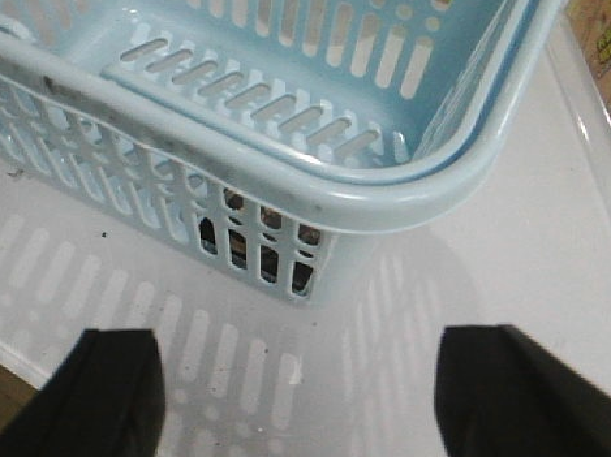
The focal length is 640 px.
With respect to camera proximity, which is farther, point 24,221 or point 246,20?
point 246,20

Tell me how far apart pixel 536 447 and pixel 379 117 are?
38.9cm

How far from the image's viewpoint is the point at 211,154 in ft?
0.728

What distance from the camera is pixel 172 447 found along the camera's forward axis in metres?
0.348

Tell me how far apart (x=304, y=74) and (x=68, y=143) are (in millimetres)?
196

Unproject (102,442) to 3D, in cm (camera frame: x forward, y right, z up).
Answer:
(8.3, -2.6, -2.7)

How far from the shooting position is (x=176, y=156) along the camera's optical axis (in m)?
0.234

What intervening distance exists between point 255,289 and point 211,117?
0.183 meters

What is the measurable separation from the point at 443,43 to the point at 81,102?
9.49 inches

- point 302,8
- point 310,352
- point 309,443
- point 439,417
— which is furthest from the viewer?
point 302,8

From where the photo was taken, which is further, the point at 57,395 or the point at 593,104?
the point at 593,104

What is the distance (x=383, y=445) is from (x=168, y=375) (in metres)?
0.125

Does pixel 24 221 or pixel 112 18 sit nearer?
pixel 24 221

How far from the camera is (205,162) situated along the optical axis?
0.744 ft

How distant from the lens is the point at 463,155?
22.8cm

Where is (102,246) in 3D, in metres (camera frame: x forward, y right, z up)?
(0.398, -0.127, -0.011)

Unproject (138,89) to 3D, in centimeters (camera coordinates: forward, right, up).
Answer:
(22.9, -6.0, 5.0)

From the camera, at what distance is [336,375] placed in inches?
14.79

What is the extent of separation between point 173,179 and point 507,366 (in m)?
0.223

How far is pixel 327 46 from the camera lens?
0.439m

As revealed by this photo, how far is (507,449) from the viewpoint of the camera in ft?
0.279

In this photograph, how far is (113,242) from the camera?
15.75 inches

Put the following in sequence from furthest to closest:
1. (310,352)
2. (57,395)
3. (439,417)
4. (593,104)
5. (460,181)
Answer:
(593,104)
(310,352)
(460,181)
(439,417)
(57,395)
